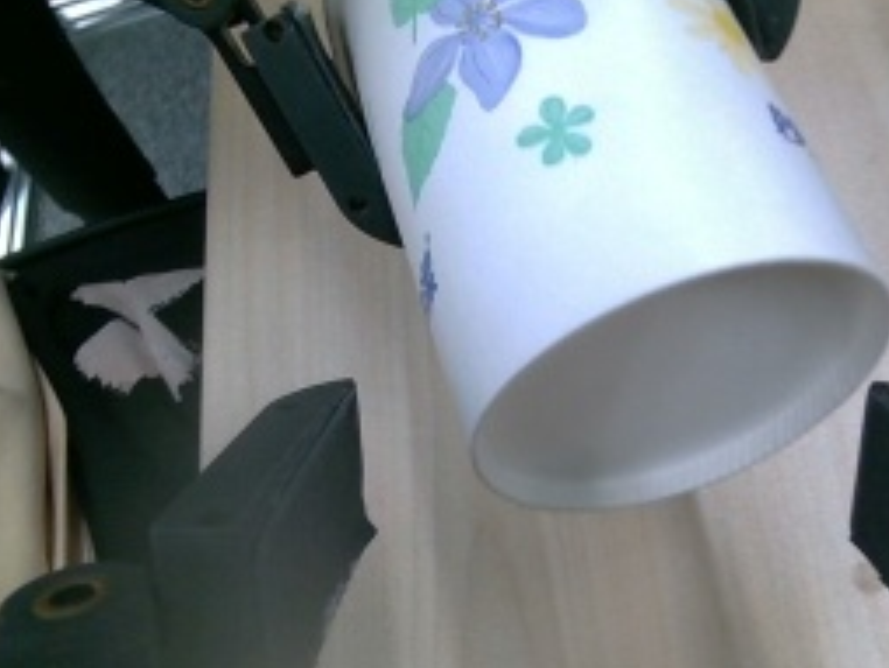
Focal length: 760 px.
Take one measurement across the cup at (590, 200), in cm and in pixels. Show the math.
Real size ≈ 4.8 cm
Edge pixels: (410, 260), (795, 132)
Apparent size = √((795 - 410)² + (260 - 132)²) = 406 px
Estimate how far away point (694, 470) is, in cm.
11.1
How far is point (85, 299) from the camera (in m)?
0.327
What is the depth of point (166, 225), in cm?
42.0
